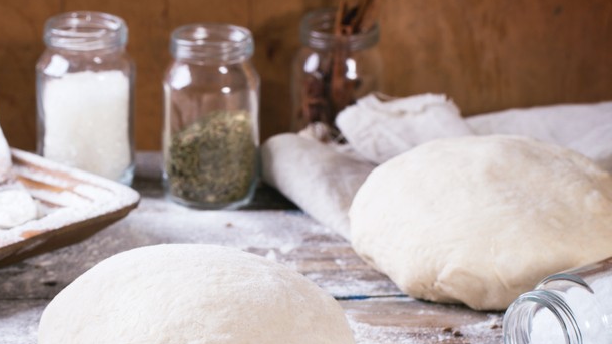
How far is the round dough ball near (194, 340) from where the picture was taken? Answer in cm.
Approx. 75.9 cm

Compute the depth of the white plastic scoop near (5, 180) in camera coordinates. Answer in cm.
Approx. 99.2 cm

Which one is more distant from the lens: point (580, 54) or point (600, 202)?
Point (580, 54)

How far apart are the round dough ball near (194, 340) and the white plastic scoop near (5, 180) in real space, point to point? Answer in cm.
Approx. 28.1 cm

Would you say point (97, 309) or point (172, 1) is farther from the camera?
Point (172, 1)

